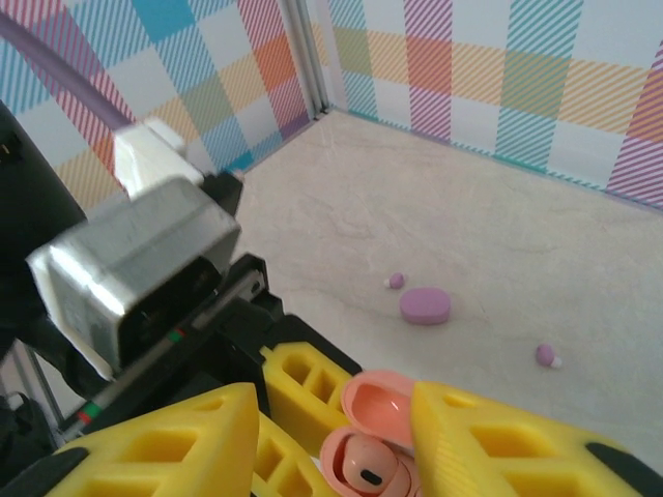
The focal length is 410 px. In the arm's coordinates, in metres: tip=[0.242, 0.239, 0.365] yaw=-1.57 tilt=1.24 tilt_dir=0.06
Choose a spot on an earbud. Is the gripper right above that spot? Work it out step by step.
Earbud: pixel (374, 471)
Going straight down, the gripper lands at: (357, 457)
Gap right in the image: about 0.005 m
Gap up in the image: about -0.004 m
Image right, in the arm's axes = (cos(yaw), sin(yaw)) = (cos(-1.57), sin(-1.57)) = (0.001, -1.000)
Image up, in the arm's axes = (-sin(yaw), cos(yaw)) = (1.000, 0.001)
Move = gap right * image right + gap up * image up = 0.005 * (0.001, -1.000) + (-0.004) * (1.000, 0.001) = (-0.004, -0.005) m
New position = tip + move = (0.242, 0.239) + (-0.004, -0.005) = (0.238, 0.234) m
Distance to move = sqrt((-0.004)^2 + (-0.005)^2) = 0.006 m
Lined up (within 0.02 m)? 0.006 < 0.02, so yes
